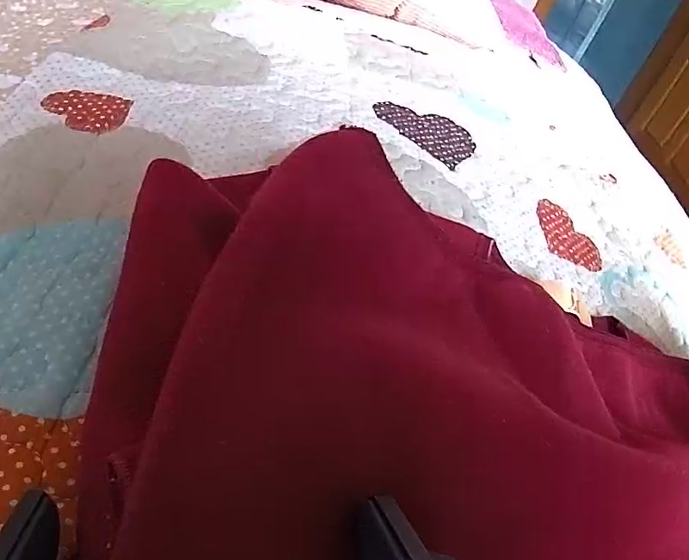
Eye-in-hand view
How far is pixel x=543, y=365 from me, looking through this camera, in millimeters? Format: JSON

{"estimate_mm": 187}

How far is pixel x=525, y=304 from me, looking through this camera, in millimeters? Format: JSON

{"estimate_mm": 202}

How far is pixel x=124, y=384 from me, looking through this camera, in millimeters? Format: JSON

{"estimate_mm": 124}

